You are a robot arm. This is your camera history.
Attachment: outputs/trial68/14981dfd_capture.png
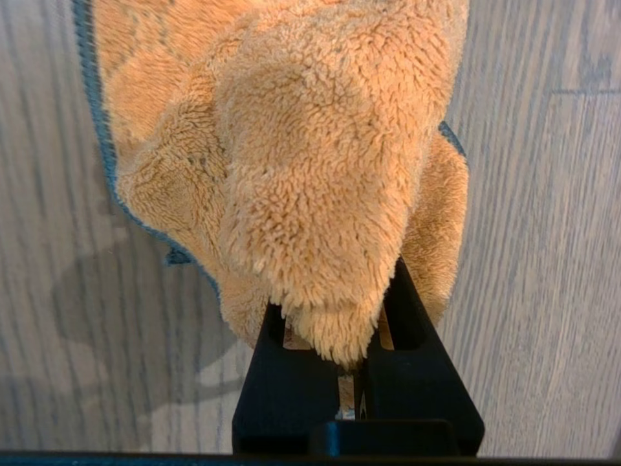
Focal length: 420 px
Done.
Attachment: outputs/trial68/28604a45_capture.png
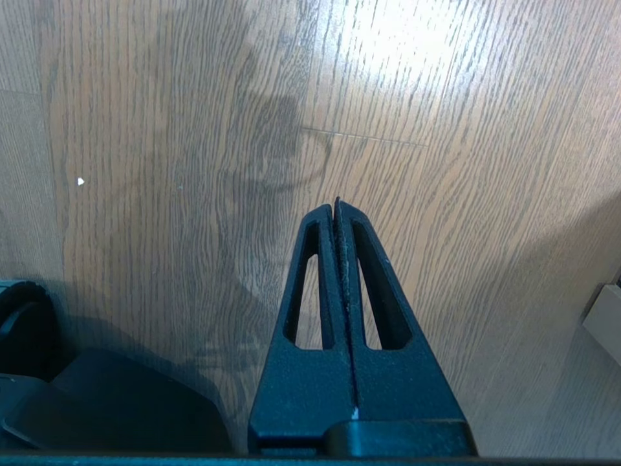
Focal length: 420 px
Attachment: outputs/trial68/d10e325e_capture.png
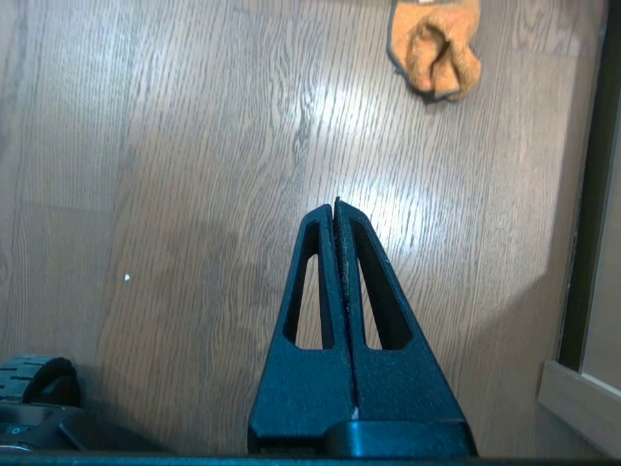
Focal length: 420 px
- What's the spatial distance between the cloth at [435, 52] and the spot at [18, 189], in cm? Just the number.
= 58.9
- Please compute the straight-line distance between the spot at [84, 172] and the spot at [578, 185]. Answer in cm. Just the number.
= 68.6
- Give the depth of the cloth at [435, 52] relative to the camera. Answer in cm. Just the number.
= 53.3
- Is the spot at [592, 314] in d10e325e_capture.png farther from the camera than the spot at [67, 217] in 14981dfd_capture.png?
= Yep
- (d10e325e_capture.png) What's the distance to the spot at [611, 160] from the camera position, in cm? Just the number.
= 53.8
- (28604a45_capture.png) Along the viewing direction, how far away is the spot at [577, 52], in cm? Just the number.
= 38.5
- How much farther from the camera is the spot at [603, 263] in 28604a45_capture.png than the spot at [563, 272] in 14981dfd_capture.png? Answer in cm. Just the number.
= 27.0
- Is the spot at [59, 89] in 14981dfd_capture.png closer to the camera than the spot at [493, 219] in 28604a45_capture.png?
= Yep
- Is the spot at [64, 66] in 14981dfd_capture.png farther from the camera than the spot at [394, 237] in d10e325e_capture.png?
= Nope
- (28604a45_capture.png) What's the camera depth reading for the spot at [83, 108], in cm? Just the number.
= 39.9
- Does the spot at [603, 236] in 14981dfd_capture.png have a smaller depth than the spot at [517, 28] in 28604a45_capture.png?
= Yep
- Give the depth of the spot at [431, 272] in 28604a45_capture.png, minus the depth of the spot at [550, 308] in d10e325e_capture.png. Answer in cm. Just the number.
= -10.3
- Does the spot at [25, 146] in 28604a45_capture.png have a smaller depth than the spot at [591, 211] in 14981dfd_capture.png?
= Nope
